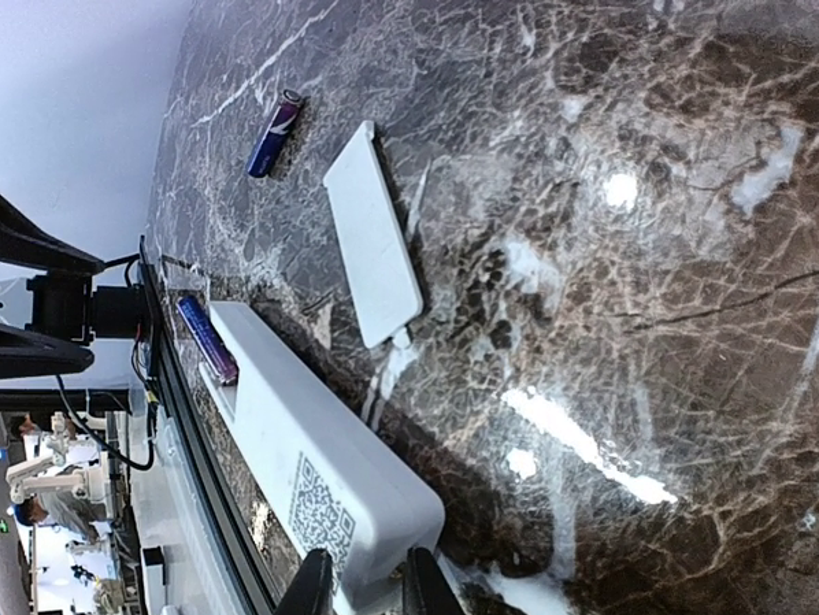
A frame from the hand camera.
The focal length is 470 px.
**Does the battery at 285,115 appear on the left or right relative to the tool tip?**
The battery at 285,115? left.

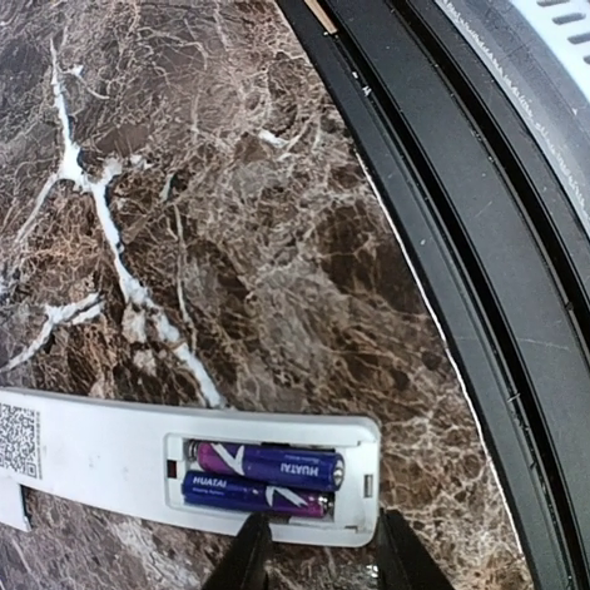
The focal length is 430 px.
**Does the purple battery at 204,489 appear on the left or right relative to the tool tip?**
The purple battery at 204,489? left.

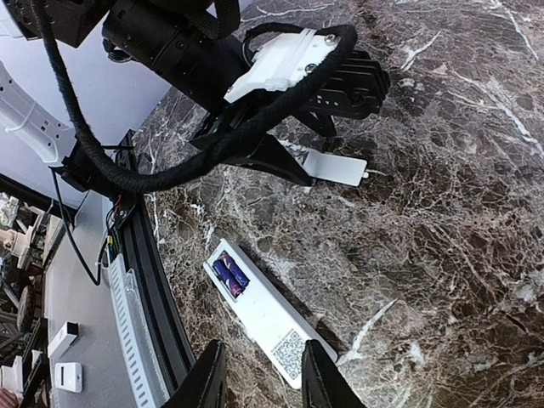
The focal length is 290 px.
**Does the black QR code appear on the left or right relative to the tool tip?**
The black QR code? right.

